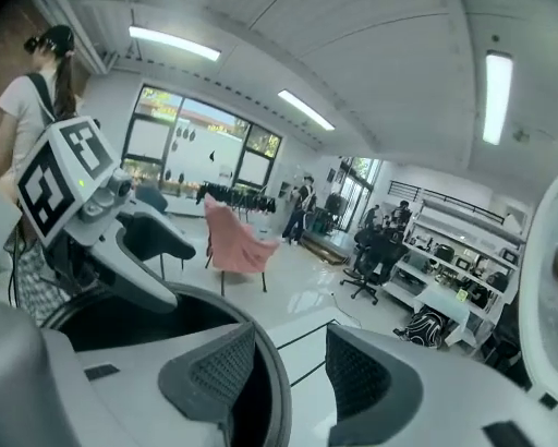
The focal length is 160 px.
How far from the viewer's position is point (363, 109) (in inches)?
89.04

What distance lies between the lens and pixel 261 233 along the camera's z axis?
3.234 metres

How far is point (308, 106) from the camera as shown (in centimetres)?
233.8

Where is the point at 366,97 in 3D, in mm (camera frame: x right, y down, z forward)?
(1236, -1893, 1949)

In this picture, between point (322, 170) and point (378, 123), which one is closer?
point (378, 123)

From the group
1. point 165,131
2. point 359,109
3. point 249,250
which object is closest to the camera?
point 249,250

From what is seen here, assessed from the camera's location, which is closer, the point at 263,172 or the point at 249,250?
the point at 249,250

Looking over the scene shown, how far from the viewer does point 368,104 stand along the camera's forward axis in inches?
81.33

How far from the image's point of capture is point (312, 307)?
1.681 meters

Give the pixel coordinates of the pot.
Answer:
(267,415)

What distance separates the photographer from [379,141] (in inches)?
117.13

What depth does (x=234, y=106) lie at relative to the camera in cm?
326.2

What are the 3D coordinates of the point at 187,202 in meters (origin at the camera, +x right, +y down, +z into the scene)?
(-1.994, -0.495, 3.411)

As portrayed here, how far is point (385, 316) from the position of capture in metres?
1.754

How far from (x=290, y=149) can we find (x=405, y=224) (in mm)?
3300

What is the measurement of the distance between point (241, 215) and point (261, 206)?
415mm

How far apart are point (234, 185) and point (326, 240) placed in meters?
2.660

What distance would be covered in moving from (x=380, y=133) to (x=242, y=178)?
10.532 feet
